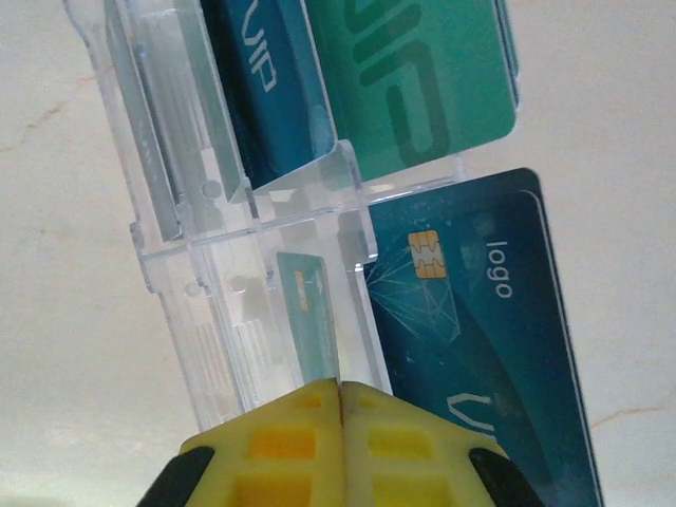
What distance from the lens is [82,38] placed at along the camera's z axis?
167 millimetres

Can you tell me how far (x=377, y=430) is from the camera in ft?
0.235

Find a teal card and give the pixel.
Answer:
(308, 318)

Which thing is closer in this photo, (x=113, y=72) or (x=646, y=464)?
(x=113, y=72)

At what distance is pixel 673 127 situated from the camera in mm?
186

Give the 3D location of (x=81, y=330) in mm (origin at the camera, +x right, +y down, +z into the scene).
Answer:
(-110, 33, 178)

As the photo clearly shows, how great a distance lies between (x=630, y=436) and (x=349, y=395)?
7.47 inches

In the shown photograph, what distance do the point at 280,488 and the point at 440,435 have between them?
0.027 metres

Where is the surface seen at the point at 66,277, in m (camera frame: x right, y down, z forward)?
(-0.115, 0.010, 0.175)

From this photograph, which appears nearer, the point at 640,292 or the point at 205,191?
the point at 205,191

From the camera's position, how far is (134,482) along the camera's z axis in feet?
0.607

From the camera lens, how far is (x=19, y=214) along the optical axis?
172 mm

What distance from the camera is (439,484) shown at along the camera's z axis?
5.9 centimetres

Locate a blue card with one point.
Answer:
(475, 338)

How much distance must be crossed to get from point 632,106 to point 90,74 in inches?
9.21

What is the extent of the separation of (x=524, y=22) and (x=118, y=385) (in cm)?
23.7

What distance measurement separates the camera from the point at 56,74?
16.8 centimetres

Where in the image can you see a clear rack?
(202, 265)

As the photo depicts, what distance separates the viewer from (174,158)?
0.551ft
